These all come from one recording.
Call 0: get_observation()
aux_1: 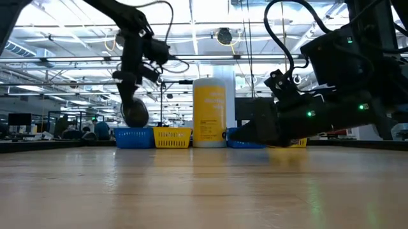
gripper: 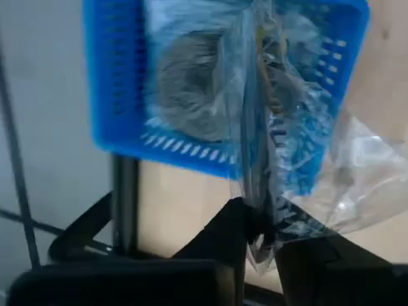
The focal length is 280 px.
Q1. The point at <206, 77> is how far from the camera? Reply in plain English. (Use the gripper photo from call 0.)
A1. I'd estimate 7 inches.

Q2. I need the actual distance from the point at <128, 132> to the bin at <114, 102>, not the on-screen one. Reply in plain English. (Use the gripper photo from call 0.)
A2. Just about 1 inch.

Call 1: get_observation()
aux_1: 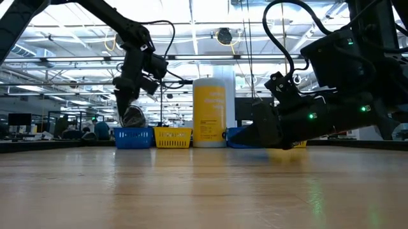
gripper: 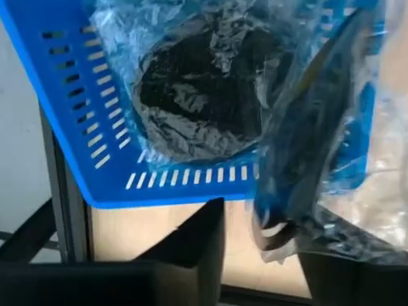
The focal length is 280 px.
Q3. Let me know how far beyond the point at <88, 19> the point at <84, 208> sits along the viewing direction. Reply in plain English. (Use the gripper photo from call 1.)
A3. Looks like 3 inches.

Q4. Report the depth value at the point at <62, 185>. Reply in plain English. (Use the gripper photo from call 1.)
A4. Roughly 9 inches.

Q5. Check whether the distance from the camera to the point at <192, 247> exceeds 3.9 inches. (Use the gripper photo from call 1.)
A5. No

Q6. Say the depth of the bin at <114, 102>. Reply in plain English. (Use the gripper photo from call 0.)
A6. Roughly 8 inches.

